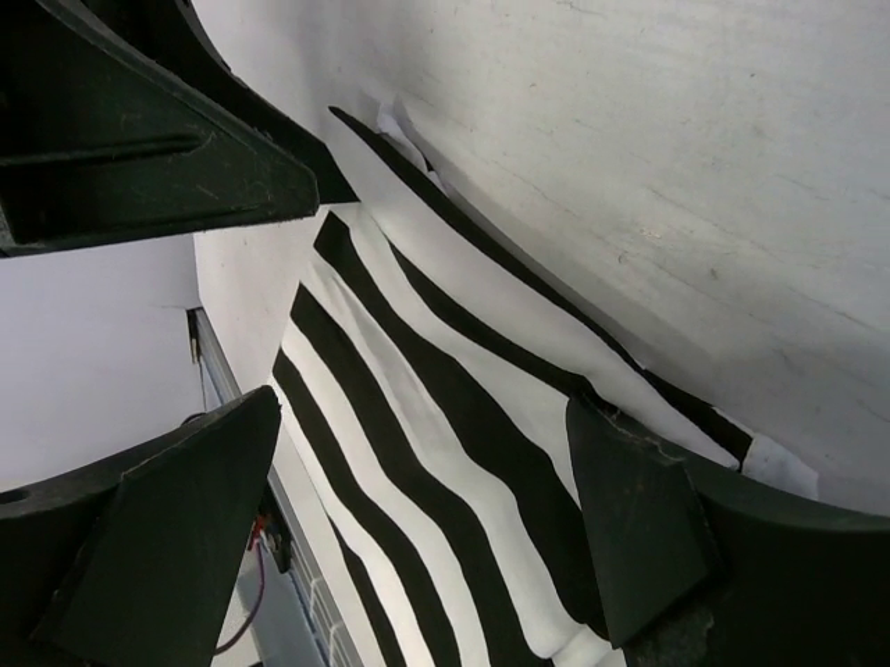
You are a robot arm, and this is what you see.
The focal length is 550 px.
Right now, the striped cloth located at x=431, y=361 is 2.0 inches from the gripper tips.
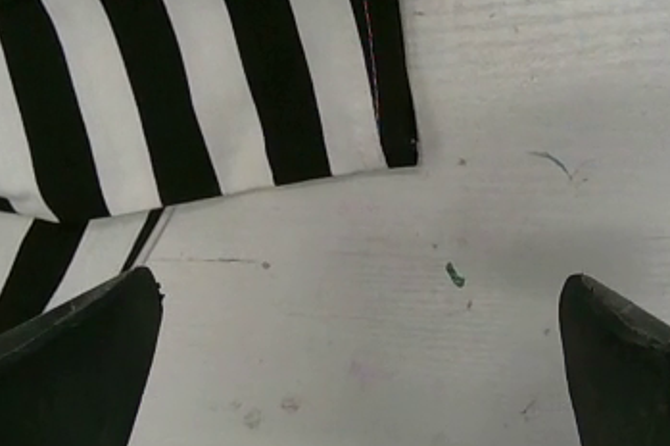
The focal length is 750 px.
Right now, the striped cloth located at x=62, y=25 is 5.9 inches from the gripper tips.
